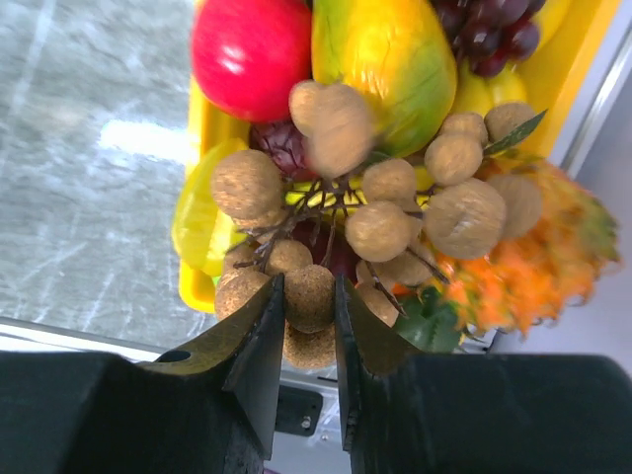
### The spot at pixel (600, 118) and the red apple at pixel (252, 54): distance, in mm? Number only.
296

### The spot at pixel (170, 123) and the mango at pixel (381, 58): distance, in mm? Number only.
225

### The spot at pixel (120, 210) and the spot at pixel (127, 62): distance, in mm? Number only.
132

### The spot at pixel (405, 232) and the spot at pixel (360, 131): distance, in mm? Number only.
44

### depth from camera for the mango at pixel (381, 58)
[mm] Number only.
164

### Please tell me the depth of the spot at pixel (405, 232) as seen from the camera. [mm] Number only.
153

### Compared to the red apple at pixel (252, 54), how much farther from the lens is the spot at pixel (127, 62), in mm? Number only.
104

